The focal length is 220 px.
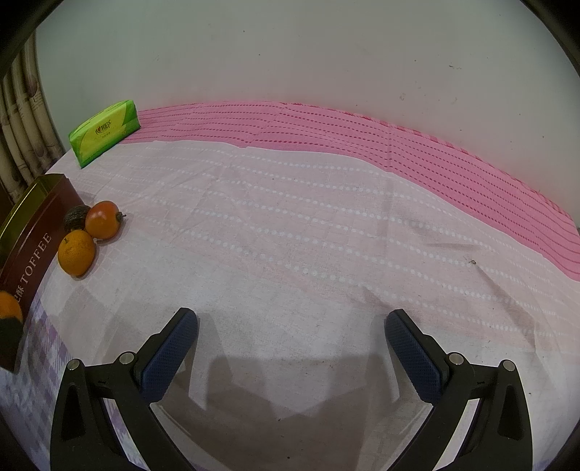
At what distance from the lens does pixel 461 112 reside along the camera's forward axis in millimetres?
197

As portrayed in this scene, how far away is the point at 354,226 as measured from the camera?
0.144 metres

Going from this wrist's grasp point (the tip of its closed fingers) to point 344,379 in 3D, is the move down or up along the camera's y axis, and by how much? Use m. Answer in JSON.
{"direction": "down", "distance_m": 0.025}

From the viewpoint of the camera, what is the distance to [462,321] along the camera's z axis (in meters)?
0.101

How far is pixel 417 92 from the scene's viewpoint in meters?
0.210

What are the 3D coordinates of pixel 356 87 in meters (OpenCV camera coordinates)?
(0.088, -0.220, 0.239)

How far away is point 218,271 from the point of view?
0.126 meters

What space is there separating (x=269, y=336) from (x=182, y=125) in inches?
12.30

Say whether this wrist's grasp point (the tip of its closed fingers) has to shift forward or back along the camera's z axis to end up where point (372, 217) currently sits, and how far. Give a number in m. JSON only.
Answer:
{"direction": "forward", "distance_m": 0.019}

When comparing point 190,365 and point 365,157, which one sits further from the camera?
point 365,157

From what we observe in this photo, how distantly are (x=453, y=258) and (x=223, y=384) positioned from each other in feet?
0.526

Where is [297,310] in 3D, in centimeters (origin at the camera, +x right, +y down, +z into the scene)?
(0.3, 3.2, 11.2)

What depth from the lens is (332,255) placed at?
0.131m

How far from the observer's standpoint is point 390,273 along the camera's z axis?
0.123m

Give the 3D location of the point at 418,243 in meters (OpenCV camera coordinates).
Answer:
(0.085, -0.003, 0.134)

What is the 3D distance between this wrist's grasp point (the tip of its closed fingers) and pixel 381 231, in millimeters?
76

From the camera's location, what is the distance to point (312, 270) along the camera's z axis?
0.413ft

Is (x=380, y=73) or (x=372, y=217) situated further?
(x=380, y=73)

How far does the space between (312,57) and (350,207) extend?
24.4 centimetres

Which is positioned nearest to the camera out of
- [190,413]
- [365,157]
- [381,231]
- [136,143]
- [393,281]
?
[190,413]

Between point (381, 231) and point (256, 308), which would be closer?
point (256, 308)

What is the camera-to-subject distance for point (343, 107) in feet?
0.884

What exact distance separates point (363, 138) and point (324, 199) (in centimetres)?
12.4

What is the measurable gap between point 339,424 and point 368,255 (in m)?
0.096

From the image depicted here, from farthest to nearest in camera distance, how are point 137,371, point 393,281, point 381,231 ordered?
point 381,231 → point 393,281 → point 137,371

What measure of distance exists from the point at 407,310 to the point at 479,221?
0.132 m

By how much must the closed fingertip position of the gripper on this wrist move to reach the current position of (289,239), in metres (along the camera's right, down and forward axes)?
(-0.003, -0.042, 0.010)
